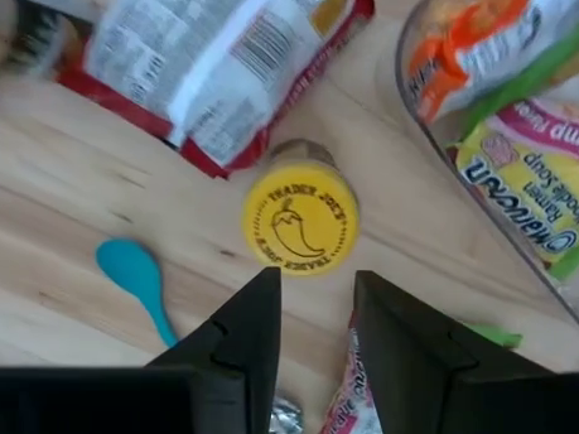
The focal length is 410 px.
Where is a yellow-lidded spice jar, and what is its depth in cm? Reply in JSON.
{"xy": [302, 212], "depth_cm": 16.4}
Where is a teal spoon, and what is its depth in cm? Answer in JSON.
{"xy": [128, 264], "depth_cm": 28.4}
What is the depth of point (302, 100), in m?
0.259
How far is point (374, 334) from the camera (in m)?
0.086
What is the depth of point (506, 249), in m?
0.281
